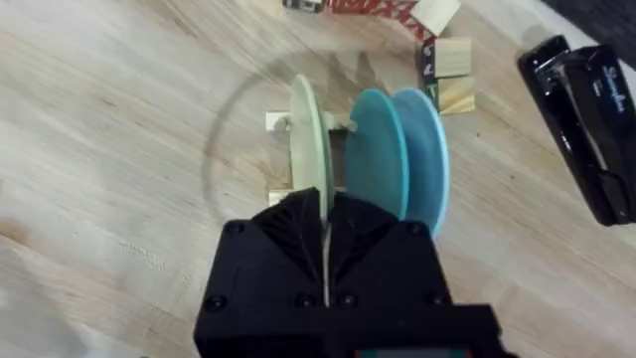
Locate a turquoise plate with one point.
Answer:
(375, 164)

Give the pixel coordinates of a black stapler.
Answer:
[586, 119]

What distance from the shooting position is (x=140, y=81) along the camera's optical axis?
0.297 metres

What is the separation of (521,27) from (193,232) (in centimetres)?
33.8

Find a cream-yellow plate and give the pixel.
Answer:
[310,140]

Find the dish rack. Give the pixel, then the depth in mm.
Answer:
[276,123], 311 mm

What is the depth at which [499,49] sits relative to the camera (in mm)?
316

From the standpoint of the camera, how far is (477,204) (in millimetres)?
340

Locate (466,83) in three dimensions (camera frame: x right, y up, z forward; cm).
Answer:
(11.5, 7.2, 28.9)

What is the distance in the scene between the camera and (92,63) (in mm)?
292

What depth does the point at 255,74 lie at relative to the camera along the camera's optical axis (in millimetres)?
304

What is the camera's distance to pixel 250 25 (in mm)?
296

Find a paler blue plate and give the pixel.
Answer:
(429, 149)

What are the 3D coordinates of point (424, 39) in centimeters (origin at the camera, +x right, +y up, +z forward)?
(8.5, 11.2, 30.2)

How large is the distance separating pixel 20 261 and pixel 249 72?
0.259 meters

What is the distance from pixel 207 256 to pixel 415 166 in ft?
0.670

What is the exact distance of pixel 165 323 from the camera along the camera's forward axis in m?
0.336

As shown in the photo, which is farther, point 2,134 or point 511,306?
point 511,306

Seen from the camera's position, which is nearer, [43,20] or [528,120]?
[43,20]

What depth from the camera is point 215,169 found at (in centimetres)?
31.5

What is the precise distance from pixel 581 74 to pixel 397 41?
0.464ft
